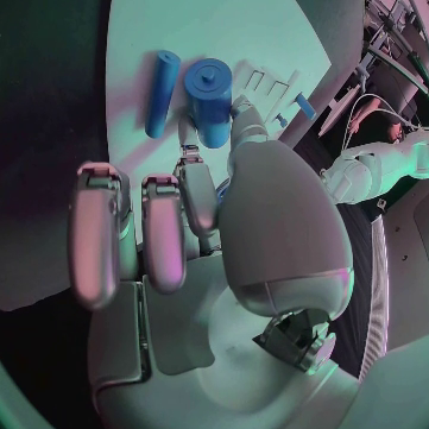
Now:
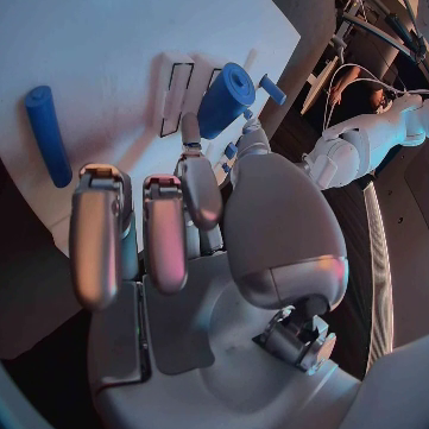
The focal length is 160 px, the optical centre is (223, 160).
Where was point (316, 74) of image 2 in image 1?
[338, 99]
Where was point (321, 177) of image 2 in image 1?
[336, 191]
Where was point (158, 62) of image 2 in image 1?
[239, 63]
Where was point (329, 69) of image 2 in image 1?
[351, 96]
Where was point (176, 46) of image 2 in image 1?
[252, 55]
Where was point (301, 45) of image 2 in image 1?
[330, 71]
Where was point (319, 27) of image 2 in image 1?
[346, 56]
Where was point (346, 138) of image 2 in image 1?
[362, 160]
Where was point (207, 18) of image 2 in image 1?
[274, 39]
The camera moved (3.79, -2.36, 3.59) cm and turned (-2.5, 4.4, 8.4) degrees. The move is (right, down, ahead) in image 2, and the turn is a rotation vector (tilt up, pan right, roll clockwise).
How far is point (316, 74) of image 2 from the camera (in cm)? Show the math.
In image 1: (338, 99)
Lens distortion: too large to triangulate
Estimated depth ≈ 137.0 cm
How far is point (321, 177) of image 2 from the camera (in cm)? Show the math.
In image 1: (336, 191)
Lens distortion: too large to triangulate
Estimated depth ≈ 28.7 cm
